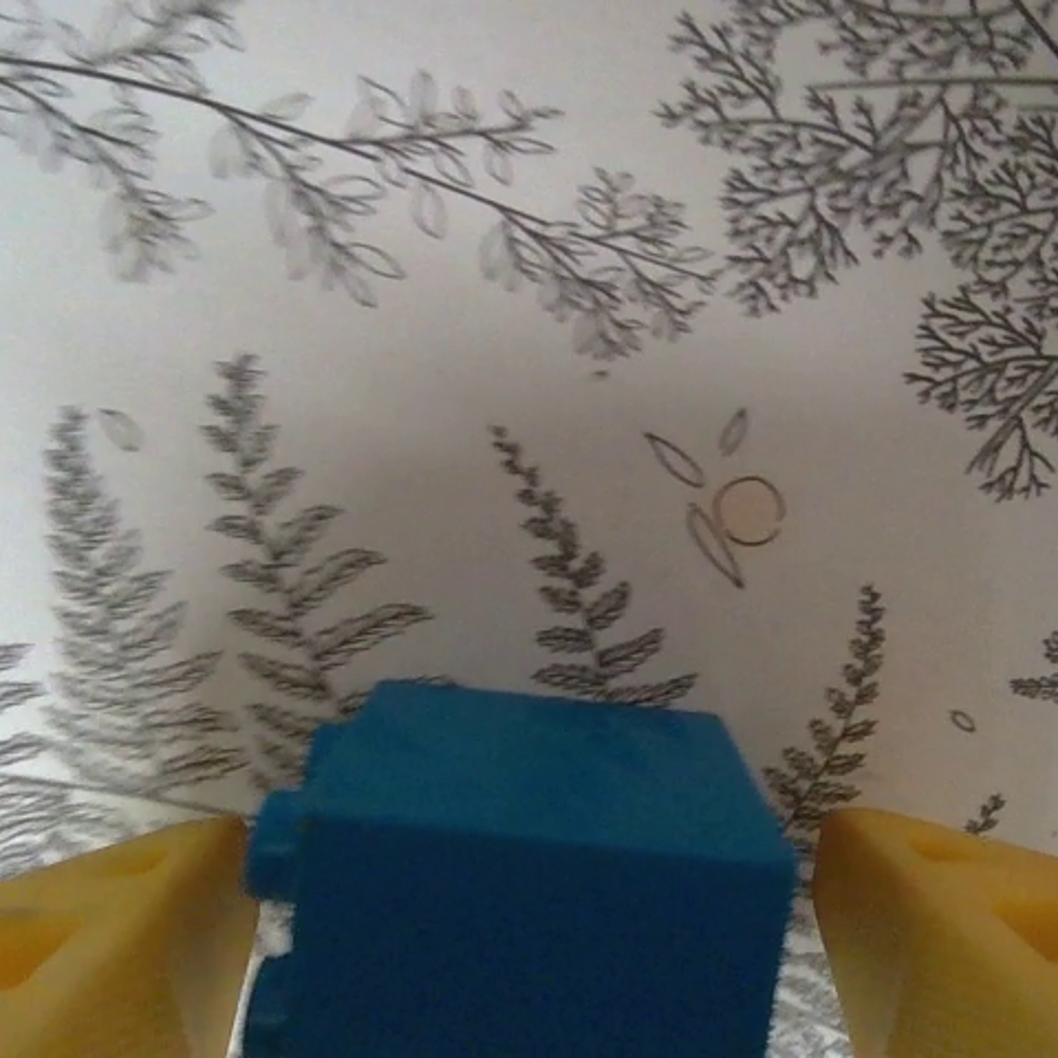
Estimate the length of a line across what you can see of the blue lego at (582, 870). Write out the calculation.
True span ≈ 4.4 cm
Edges: (247, 870), (794, 870)
Span in the image = 794 − 247 = 547 px
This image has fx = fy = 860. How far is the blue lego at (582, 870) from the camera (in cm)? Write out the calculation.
Distance = focal length × true span / span in the image = 860 × 4.4 / 547 = 6.9 cm
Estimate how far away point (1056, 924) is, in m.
0.07
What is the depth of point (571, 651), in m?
0.10
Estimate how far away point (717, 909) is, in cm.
6.4
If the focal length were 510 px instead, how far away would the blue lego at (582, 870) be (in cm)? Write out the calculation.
Distance = focal length × true span / span in the image = 510 × 4.4 / 547 = 4.1 cm
